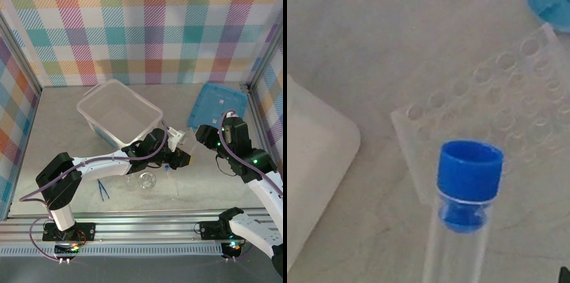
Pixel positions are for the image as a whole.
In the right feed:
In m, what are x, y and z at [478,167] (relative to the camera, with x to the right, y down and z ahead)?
(0.011, 0.006, 0.123)

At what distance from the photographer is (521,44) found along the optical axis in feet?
1.285

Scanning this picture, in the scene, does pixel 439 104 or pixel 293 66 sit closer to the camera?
pixel 439 104

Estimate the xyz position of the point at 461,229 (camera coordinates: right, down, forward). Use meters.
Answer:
(0.008, 0.021, 0.127)

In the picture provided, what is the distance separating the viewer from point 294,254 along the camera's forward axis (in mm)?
426

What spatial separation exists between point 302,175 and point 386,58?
13.2cm

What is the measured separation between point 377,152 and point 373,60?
86mm

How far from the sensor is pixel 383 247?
0.406 m

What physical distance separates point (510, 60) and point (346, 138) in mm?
141

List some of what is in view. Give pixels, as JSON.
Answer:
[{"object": "clear well plate", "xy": [503, 98]}]

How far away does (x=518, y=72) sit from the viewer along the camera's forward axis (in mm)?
383

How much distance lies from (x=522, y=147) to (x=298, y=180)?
164 mm

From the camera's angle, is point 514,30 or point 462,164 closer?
point 462,164

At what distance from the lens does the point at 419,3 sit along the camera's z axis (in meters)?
0.455

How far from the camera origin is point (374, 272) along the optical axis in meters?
0.403

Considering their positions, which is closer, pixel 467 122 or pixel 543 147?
pixel 543 147

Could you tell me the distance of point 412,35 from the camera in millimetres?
449

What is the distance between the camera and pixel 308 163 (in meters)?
0.387
